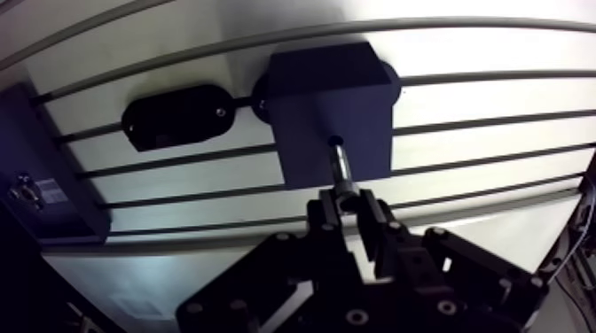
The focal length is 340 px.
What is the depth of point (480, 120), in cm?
28.2
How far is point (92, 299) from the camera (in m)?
0.504
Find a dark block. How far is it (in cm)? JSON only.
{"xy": [333, 98], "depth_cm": 19.1}
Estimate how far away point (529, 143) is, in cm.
29.3
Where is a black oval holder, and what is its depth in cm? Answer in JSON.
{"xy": [177, 116], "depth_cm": 26.4}
